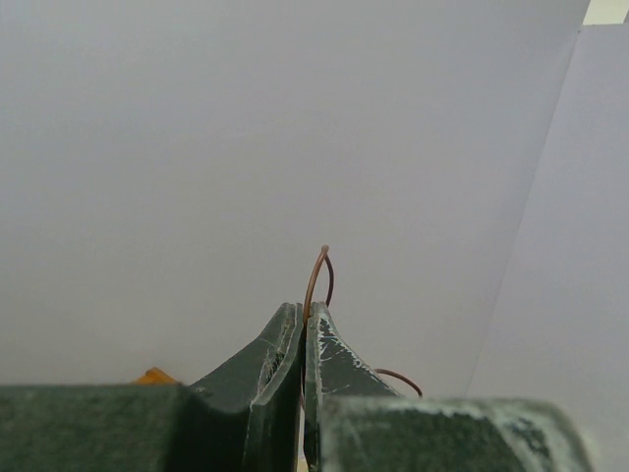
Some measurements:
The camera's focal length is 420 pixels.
depth at the surface at [46, 235]: 0.558 m
the surface at [235, 108] or the surface at [431, 251] farther away: the surface at [431, 251]
the surface at [482, 150] / the surface at [46, 235] distance: 0.714 m
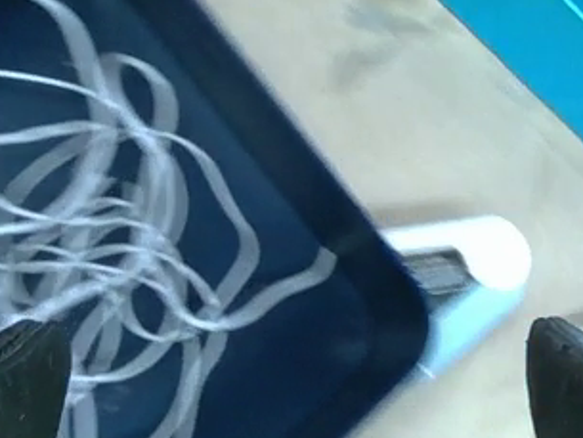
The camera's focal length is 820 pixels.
depth at the surface at [463, 224]: 0.297 m
the surface at [463, 224] / the surface at [176, 381] distance: 0.115 m
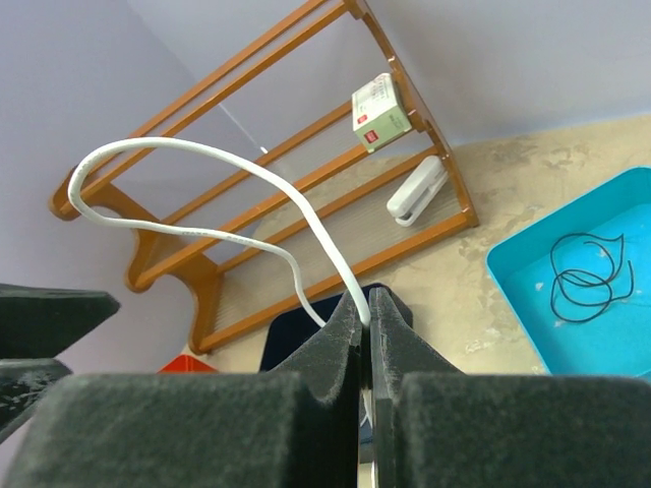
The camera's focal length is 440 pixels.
depth at the surface at [417, 276]: 0.567 m
the surface at [417, 276] / the surface at [183, 196] distance: 0.485 m
